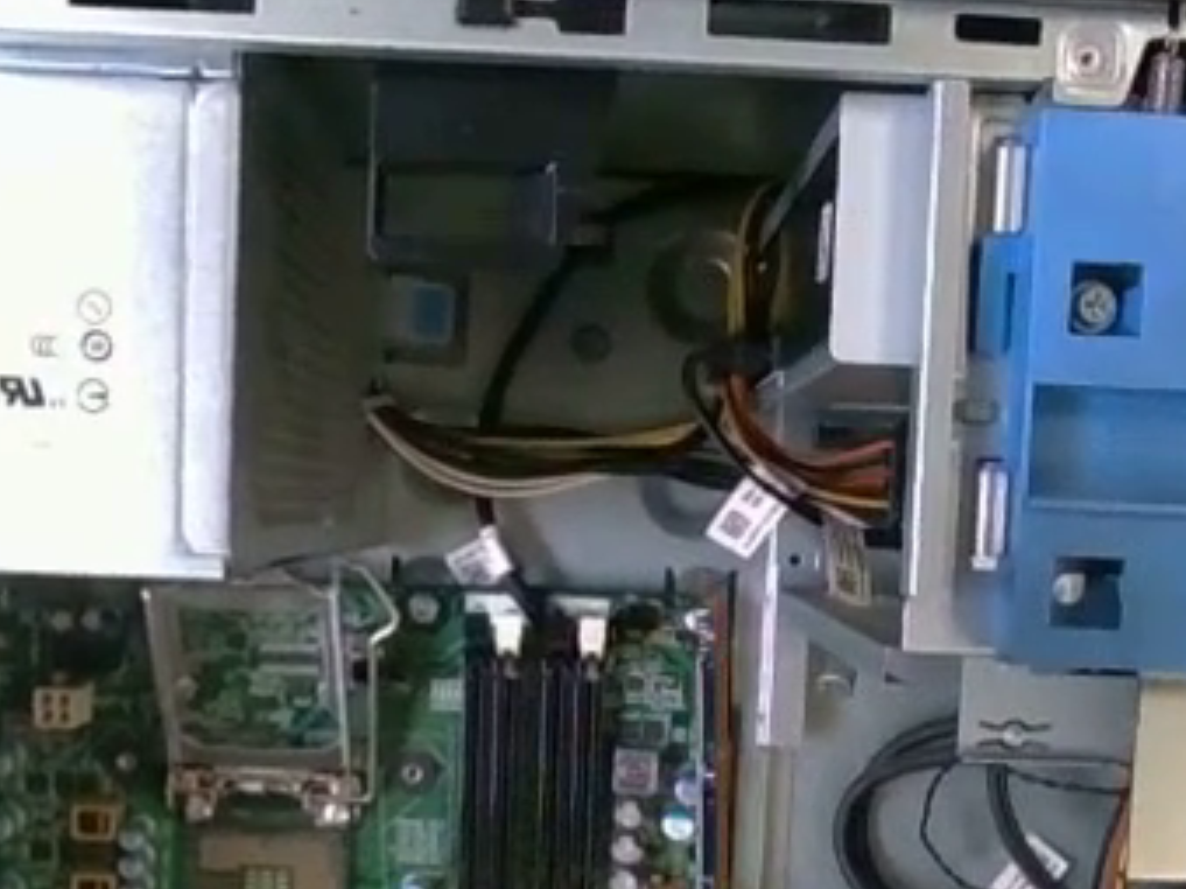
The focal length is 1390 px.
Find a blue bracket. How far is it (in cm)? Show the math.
Pixel: (1131, 313)
Edges: (1109, 670), (1146, 114)
Apparent size = sqrt((1146 - 1109)^2 + (670 - 114)^2) = 557 px
True size: about 8.2 cm
Depth = focal length * true size / apparent size = 1390 * 8.2 / 557 = 20.5 cm
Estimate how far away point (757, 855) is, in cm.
38.0
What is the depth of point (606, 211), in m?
0.360
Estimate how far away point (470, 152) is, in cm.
21.3
